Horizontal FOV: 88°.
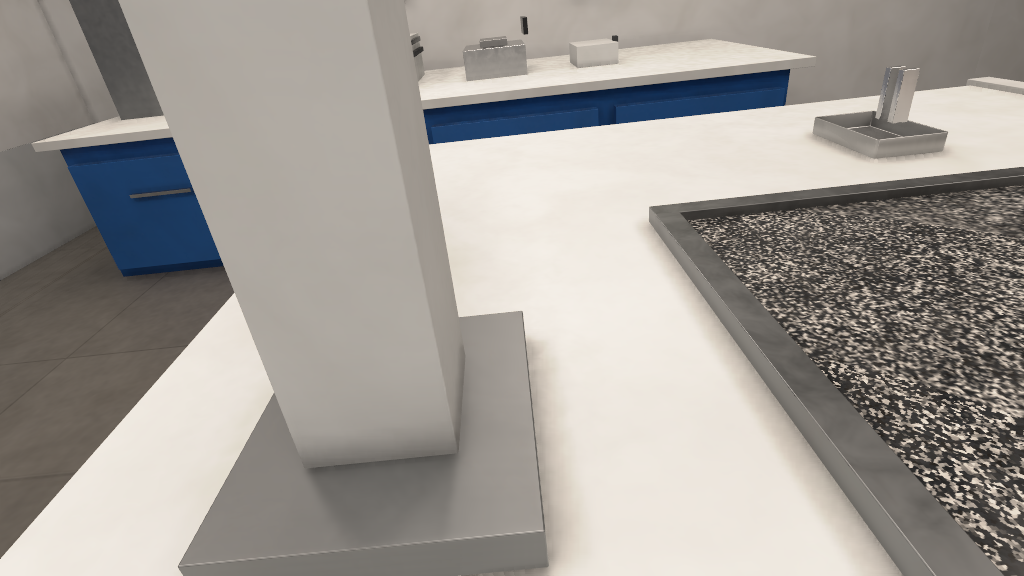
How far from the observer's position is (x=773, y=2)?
4335mm

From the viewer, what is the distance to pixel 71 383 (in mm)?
2422

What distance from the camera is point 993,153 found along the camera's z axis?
131.1 centimetres

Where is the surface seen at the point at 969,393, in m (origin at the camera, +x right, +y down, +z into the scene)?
(0.510, 0.118, 0.594)

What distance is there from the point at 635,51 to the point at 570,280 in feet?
11.969

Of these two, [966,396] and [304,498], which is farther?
[966,396]

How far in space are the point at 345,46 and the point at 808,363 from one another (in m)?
0.597

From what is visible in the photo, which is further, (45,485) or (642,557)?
(45,485)

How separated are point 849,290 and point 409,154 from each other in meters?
0.704

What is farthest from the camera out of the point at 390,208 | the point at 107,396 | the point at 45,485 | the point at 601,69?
the point at 601,69

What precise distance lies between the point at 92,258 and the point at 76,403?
2045 millimetres

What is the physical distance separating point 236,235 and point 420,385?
0.204 metres

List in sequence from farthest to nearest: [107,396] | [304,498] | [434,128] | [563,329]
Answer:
[434,128] → [107,396] → [563,329] → [304,498]

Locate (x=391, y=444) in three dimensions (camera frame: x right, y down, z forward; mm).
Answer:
(-121, 157, 535)

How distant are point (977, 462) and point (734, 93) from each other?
9.528ft

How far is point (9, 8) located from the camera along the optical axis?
3903 mm

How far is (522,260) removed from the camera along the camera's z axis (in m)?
1.043

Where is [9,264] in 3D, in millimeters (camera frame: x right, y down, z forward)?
(-3487, -163, 3697)

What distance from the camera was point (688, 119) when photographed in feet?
6.399

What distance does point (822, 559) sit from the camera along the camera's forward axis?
1.509 ft

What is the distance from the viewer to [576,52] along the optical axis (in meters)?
3.463

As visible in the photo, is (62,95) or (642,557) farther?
(62,95)

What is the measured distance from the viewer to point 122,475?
63.4 centimetres
